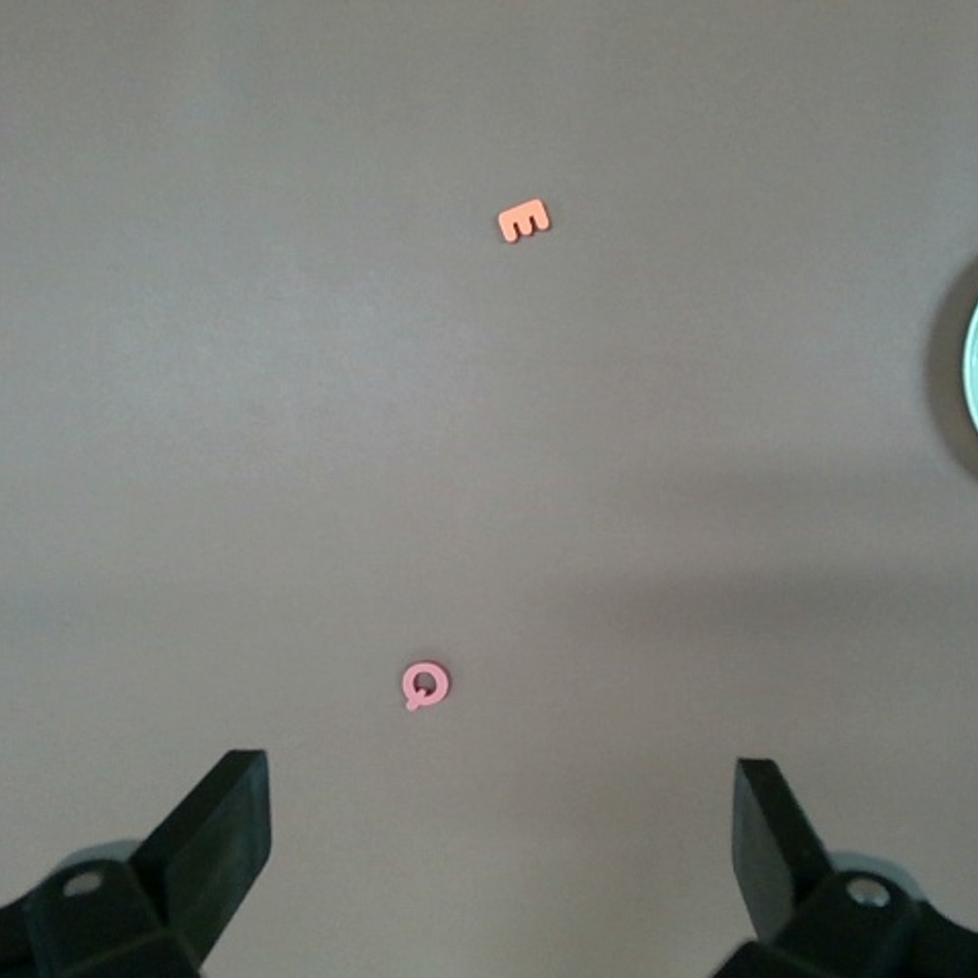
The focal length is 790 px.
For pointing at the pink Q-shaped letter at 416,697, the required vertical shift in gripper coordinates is down.
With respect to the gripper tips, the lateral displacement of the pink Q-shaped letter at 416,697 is 8.8 cm left.
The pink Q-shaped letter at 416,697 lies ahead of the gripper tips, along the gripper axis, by 39.4 cm.
